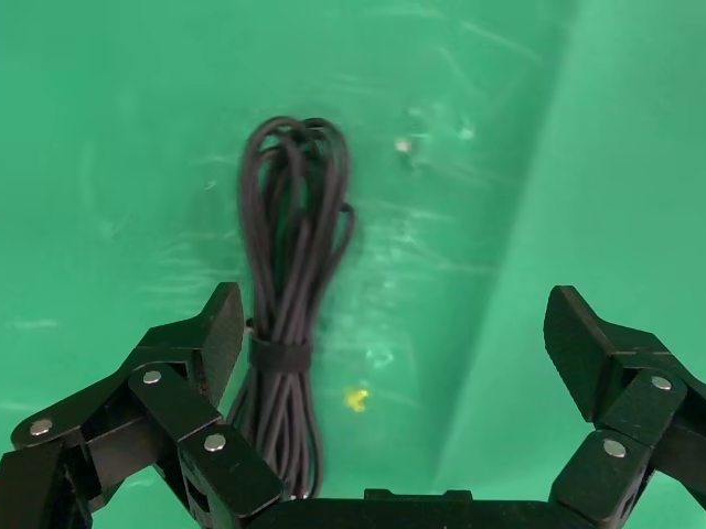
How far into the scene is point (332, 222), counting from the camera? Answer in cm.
19.8cm

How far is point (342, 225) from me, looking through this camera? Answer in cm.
20.9cm

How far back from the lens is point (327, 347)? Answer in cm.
21.7cm

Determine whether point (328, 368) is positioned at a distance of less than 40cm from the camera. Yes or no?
Yes

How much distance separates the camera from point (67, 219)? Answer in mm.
206mm

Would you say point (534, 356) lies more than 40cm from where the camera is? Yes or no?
No

